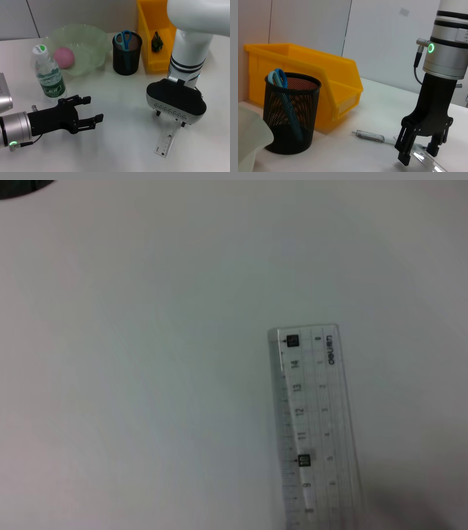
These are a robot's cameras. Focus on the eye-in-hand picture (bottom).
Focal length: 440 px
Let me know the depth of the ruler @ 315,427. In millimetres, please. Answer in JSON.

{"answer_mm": 188}

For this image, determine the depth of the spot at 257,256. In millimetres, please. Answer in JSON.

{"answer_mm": 189}

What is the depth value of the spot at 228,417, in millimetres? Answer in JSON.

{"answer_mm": 190}

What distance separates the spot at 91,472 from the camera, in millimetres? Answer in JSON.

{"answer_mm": 194}

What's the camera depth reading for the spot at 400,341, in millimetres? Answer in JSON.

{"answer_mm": 186}

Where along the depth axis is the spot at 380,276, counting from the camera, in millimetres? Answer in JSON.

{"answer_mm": 186}

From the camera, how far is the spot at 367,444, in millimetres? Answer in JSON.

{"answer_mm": 187}

